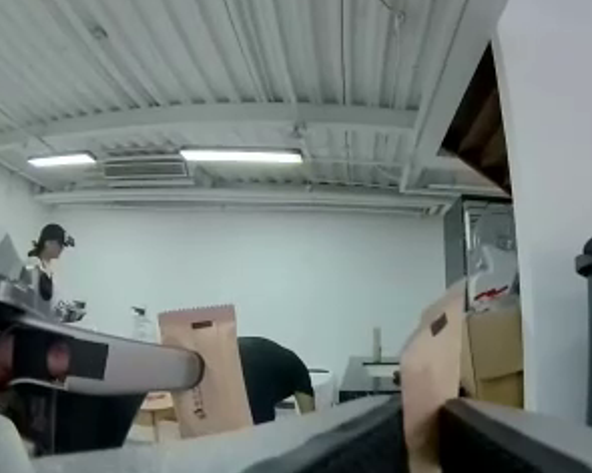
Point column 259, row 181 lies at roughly 4.48 meters from the camera.
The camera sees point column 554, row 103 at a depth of 1.02 meters.
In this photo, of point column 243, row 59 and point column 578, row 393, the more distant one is point column 243, row 59.
